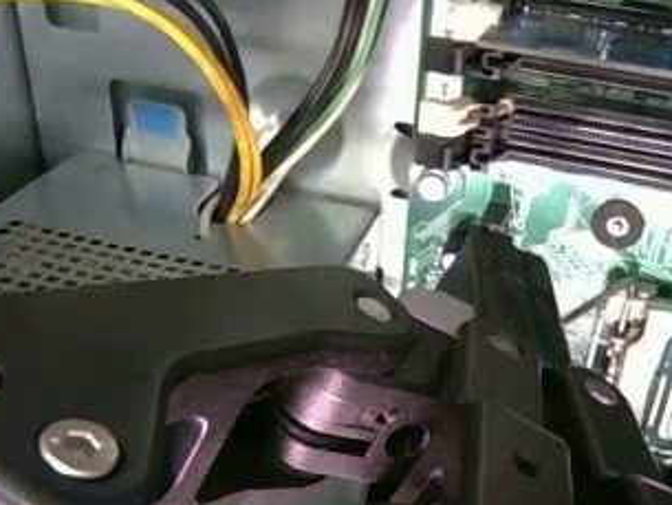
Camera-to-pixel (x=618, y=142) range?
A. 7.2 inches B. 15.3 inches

A

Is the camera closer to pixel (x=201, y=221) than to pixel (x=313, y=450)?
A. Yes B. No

B

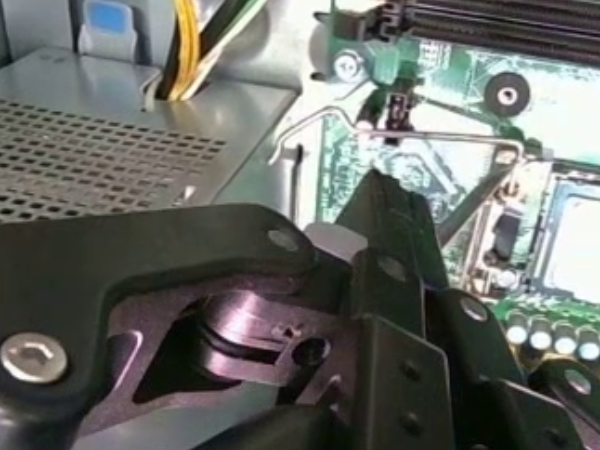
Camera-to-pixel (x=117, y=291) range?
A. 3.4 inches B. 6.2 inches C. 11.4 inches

A

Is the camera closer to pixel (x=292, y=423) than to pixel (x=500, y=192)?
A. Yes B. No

A

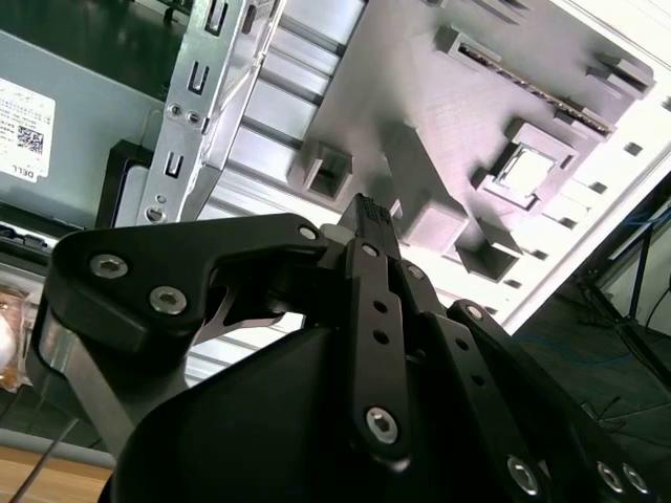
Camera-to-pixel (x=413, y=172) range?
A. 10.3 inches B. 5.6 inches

A

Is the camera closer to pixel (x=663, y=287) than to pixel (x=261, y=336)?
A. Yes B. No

B

